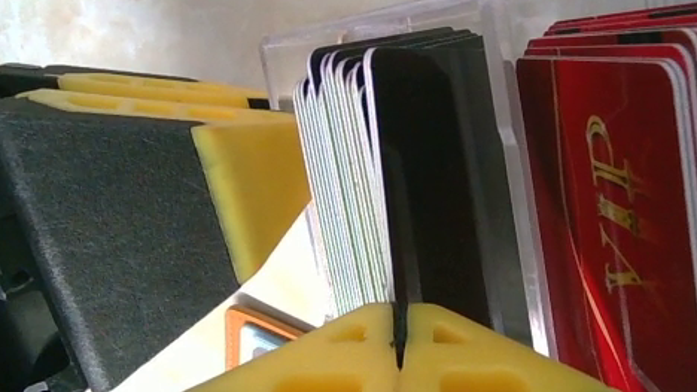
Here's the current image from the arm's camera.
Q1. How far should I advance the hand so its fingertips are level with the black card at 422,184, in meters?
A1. 0.017 m

